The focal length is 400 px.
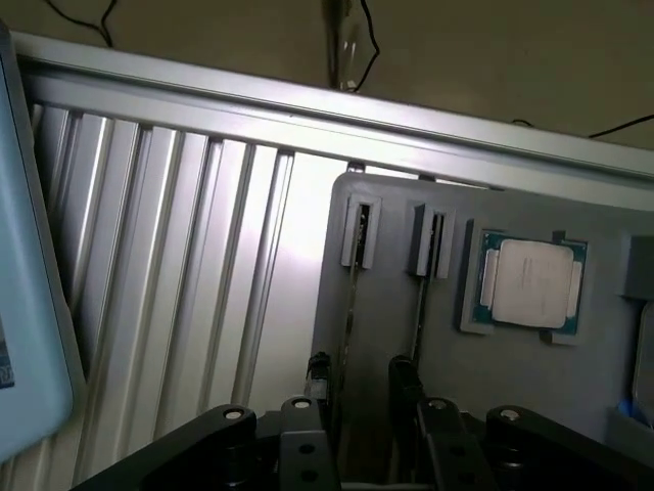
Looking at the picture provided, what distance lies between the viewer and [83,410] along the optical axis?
0.717 ft

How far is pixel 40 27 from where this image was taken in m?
1.040

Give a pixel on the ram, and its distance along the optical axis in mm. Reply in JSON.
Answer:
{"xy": [352, 307], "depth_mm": 211}

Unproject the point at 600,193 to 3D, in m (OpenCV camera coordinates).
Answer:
(0.152, -0.031, 0.220)

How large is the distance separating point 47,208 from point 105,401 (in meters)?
0.111

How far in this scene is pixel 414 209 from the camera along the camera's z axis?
0.697 ft

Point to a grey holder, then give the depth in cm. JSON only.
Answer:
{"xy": [392, 307], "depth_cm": 21.2}

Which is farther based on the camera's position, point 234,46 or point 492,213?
point 234,46

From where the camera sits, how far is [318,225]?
219mm

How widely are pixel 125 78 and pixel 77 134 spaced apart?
0.136 feet

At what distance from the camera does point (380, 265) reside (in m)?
0.213

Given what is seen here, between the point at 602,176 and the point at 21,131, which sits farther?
the point at 602,176

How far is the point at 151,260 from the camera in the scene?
0.721ft

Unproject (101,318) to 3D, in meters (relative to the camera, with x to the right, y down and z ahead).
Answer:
(-0.123, 0.038, 0.218)

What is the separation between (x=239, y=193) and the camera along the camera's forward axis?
22.1 cm

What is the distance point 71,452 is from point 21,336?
0.082 metres

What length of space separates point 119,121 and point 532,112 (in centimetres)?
108.1

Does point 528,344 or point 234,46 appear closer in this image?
point 528,344

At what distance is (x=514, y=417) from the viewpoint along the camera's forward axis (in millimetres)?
97
